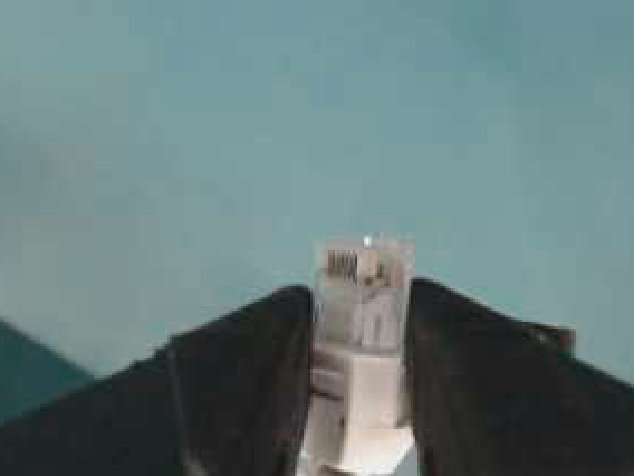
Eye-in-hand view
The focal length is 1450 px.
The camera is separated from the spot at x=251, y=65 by 222 mm.
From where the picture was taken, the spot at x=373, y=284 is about 159 mm away.
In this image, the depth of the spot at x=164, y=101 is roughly 225 mm.
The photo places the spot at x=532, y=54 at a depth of 216 mm.
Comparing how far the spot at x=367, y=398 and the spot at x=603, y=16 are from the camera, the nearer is the spot at x=367, y=398.
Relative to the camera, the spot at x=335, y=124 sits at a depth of 222 mm.
